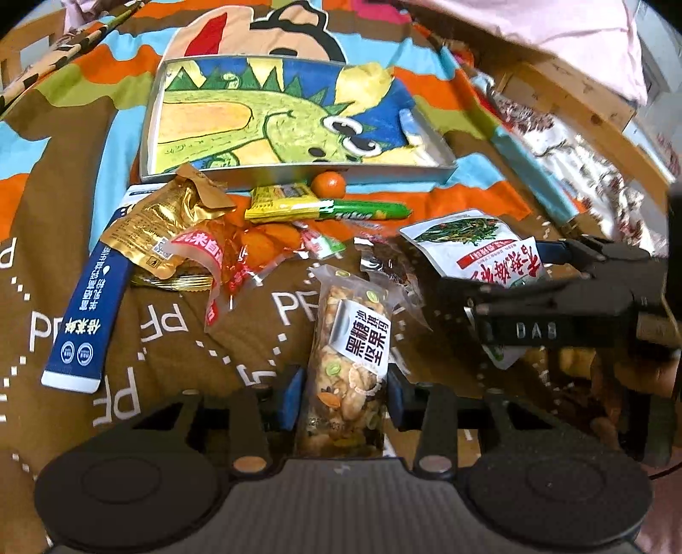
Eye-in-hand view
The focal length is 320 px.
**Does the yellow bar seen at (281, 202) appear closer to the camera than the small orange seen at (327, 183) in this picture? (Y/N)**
Y

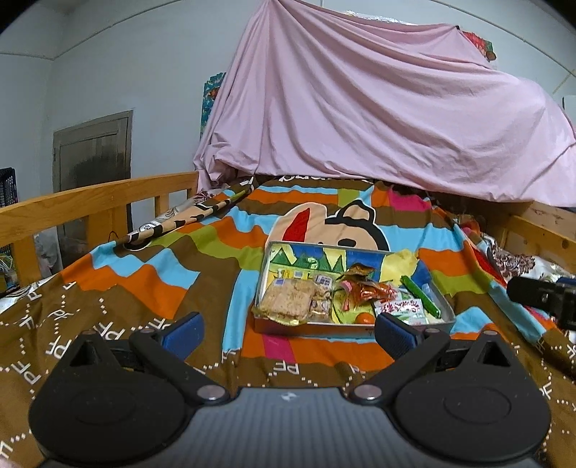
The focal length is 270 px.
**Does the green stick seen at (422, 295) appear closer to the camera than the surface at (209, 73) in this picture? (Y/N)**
Y

